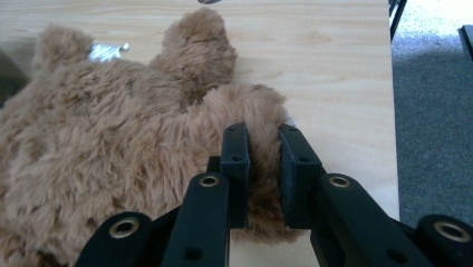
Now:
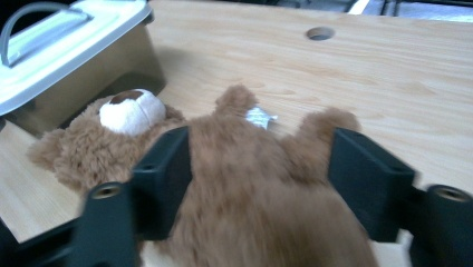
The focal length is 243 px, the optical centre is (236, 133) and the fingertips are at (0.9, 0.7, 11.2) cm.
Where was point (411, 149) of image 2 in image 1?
[311, 103]
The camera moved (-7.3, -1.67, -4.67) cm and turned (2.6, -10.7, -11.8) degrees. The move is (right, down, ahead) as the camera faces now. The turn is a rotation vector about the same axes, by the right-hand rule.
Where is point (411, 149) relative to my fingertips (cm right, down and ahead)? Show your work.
In image 1: (311, 103)
Lens distortion: small
Corrected for the turn = (311, 103) rotated by (-2.6, 10.7, 11.8) degrees = (368, 134)
Disparity in x = 368 - 411 = -43 px
Pixels from centre = 368 - 236 = 132 px
Depth = (focal length * move right - pixels from centre * move ahead) / disparity = (243 * (-7.3) - 132 * (-4.67)) / (-43) = (-1773.9 - (-616.44)) / (-43) = -1157.46 / (-43) = 26.9 cm
Right of the camera ≈ 19.5 cm
Down from the camera ≈ 1.8 cm
Offset = (right, down, depth) - fingertips = (19.5, 1.8, 26.9) - (0.9, 0.7, 11.2) = (18.6, 1.1, 15.7) cm
If I closed now, would that point be between the fingertips? no
